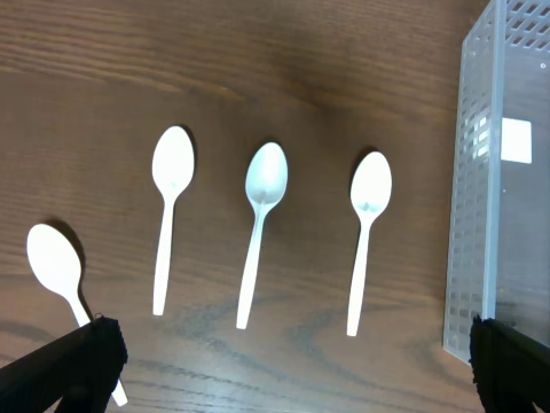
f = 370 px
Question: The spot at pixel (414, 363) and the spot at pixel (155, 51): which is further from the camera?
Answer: the spot at pixel (155, 51)

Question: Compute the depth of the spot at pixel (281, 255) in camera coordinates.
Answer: 0.341 meters

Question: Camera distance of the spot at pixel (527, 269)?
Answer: 0.340 meters

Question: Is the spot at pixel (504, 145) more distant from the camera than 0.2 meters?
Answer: yes

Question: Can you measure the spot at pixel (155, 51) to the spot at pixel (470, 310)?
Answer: 0.373 meters

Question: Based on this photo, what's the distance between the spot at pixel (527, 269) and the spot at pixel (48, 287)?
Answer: 0.434 meters

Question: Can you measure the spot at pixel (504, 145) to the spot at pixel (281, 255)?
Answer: 0.249 meters

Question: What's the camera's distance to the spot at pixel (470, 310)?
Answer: 0.287 meters

